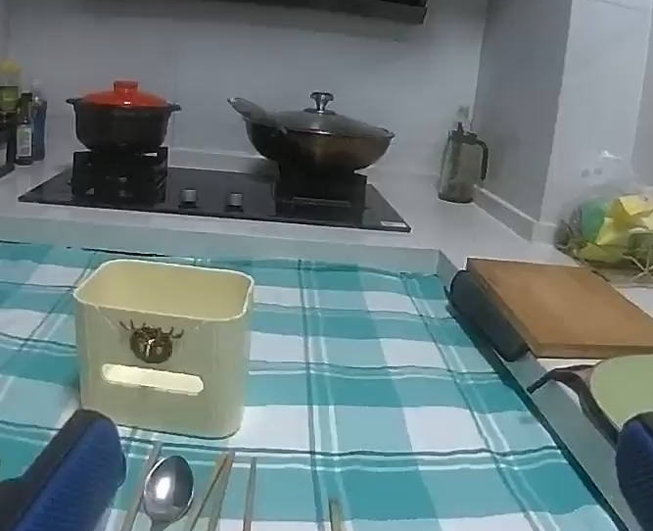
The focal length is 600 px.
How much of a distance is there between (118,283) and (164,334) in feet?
0.428

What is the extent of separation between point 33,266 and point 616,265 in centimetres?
98.8

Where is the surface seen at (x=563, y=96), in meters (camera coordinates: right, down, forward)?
(0.446, -0.317, 1.043)

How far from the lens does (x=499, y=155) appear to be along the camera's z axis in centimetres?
132.3

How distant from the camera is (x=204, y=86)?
1.447 metres

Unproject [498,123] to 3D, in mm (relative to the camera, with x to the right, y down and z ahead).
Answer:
(403, -331, 1348)

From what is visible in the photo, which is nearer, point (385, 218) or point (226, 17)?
point (385, 218)

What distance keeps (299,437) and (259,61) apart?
44.00 inches

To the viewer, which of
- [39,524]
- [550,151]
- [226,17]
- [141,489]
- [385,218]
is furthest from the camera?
[226,17]

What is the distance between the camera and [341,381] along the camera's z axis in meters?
0.666

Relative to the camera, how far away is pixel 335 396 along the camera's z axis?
2.083 ft

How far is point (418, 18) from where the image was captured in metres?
1.365

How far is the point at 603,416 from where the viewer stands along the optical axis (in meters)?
0.493

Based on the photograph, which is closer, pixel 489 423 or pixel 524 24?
pixel 489 423

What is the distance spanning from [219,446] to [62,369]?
214mm

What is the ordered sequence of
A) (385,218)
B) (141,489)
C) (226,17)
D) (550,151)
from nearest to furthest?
1. (141,489)
2. (550,151)
3. (385,218)
4. (226,17)

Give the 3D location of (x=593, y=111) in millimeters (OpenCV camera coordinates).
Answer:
(515, -296, 1055)

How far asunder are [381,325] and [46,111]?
3.509 ft

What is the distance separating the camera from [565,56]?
1021 millimetres

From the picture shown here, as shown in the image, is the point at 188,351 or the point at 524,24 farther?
the point at 524,24

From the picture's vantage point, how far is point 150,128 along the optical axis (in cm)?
117.4

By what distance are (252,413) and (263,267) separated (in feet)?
1.415

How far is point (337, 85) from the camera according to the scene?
1.477 m
